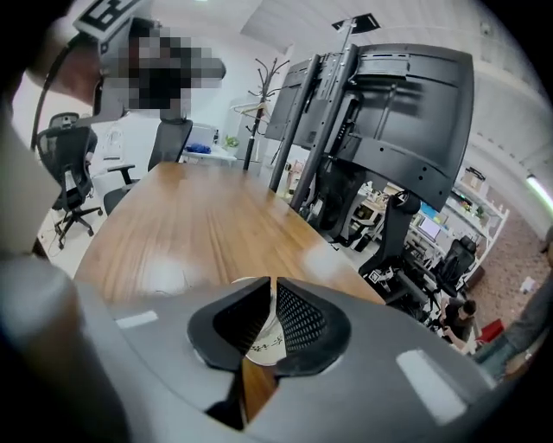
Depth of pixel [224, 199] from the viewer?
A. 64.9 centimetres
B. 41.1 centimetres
B.
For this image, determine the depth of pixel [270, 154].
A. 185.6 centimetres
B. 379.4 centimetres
A.
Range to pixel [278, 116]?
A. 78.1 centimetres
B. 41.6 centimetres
A.
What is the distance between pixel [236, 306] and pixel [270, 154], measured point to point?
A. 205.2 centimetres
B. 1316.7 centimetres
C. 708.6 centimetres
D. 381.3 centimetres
A.
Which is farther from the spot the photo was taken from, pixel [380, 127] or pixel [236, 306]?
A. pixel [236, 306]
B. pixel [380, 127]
B.
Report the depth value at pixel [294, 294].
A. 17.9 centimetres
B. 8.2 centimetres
B.
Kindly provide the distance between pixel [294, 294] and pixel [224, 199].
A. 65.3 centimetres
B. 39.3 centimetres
B.
